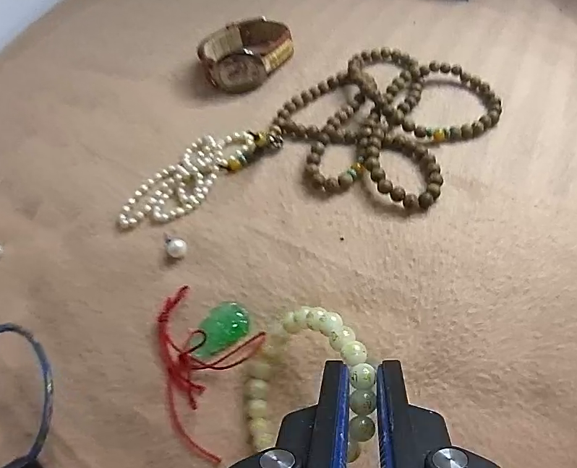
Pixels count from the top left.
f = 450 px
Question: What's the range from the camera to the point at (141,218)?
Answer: 21.6 cm

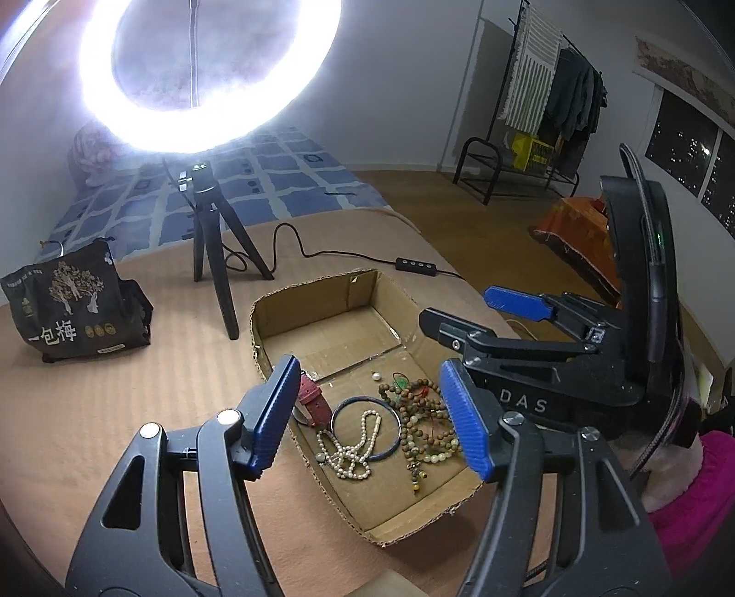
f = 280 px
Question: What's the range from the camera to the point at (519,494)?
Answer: 4.4 cm

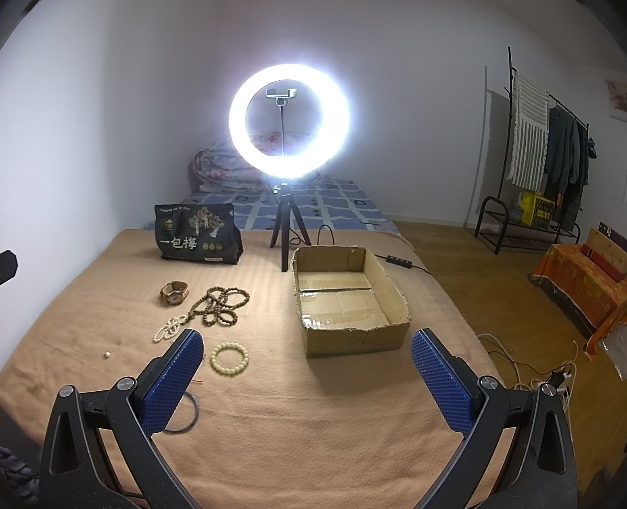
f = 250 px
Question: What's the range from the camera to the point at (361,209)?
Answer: 110.2 cm

